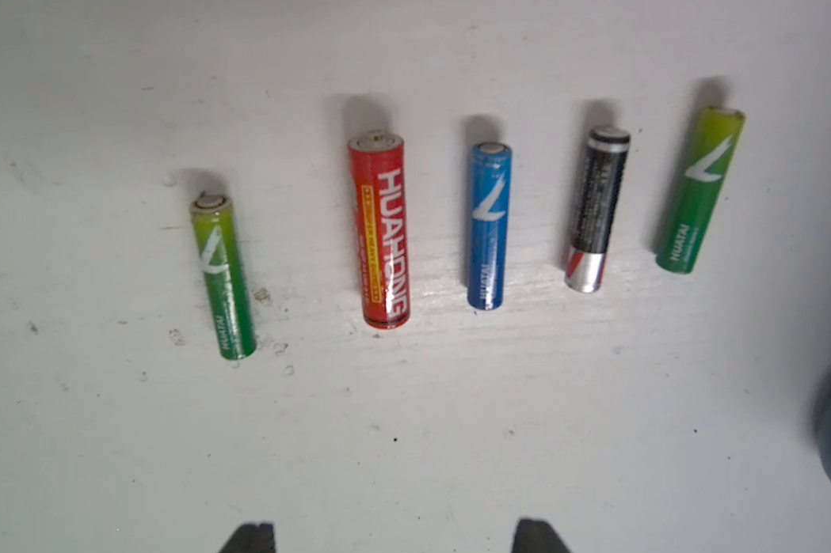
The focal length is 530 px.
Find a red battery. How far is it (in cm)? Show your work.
Location: (372, 149)
Edge pixels: (375, 130), (383, 328)
Span in pixels = √((383 − 375)² + (328 − 130)²) = 198 px
Actual span ≈ 4.9 cm
Depth = focal length × actual span / span in pixels = 530 × 4.9 / 198 = 13.1 cm
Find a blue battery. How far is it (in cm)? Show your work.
Location: (489, 156)
Edge pixels: (481, 308), (492, 143)
Span in pixels = √((492 − 481)² + (308 − 143)²) = 165 px
Actual span ≈ 4.3 cm
Depth = focal length × actual span / span in pixels = 530 × 4.3 / 165 = 13.8 cm
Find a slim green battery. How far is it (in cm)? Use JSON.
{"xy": [716, 132], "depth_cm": 13.5}
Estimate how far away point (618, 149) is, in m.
0.132
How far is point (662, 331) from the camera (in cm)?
17.3
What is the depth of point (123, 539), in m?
0.185
